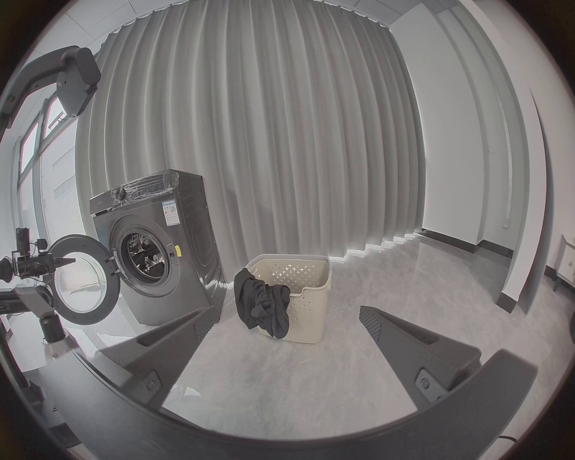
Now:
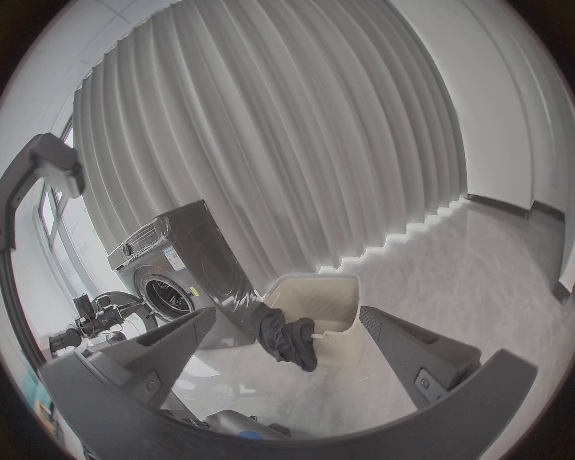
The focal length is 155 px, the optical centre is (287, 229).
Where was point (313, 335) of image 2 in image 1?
[291, 294]
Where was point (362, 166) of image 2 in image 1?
[339, 187]
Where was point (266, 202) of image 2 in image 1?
[255, 195]
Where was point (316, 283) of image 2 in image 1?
[291, 263]
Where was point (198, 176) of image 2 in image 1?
[203, 154]
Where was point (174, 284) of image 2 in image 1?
[158, 240]
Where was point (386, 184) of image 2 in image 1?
[354, 206]
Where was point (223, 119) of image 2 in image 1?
[241, 116]
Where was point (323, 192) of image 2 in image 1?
[304, 199]
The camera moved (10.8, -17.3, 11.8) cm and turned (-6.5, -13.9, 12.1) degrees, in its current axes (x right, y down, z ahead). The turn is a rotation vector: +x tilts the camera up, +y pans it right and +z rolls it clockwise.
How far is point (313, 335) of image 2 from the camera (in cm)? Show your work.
In image 1: (291, 294)
Lens distortion: too large to triangulate
Depth ≈ 41.7 cm
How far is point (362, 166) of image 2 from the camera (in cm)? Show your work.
In image 1: (339, 187)
Lens distortion: too large to triangulate
Depth ≈ 89.4 cm
